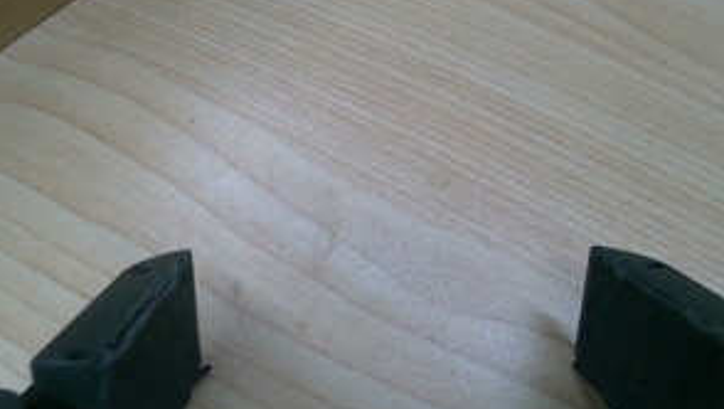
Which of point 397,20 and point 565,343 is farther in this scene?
point 397,20

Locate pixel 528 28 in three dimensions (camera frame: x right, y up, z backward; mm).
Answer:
(47, 49, -156)

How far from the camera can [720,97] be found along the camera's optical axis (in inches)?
5.63

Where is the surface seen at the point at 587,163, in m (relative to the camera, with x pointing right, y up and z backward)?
(0.053, 0.009, -0.130)

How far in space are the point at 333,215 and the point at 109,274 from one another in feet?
0.162

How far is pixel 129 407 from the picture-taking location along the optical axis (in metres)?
0.062

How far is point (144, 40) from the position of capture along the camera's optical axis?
15.0 centimetres

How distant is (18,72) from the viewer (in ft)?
0.465

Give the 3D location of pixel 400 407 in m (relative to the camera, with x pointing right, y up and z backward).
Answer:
(0.007, -0.038, -0.097)

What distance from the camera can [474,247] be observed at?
11.6cm

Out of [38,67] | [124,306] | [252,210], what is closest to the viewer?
[124,306]

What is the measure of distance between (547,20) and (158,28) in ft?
0.364

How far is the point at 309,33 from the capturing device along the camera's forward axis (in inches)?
6.03

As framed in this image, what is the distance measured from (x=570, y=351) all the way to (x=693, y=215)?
0.046 meters

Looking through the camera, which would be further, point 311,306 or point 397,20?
point 397,20

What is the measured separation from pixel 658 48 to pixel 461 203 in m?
0.079

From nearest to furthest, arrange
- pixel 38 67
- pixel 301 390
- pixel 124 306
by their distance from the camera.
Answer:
pixel 124 306 < pixel 301 390 < pixel 38 67

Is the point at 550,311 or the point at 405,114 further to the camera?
the point at 405,114

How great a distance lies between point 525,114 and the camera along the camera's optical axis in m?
0.138

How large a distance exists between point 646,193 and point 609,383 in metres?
0.058

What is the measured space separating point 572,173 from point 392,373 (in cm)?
6.5

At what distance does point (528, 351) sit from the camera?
0.340ft

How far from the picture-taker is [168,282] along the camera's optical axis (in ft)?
0.254
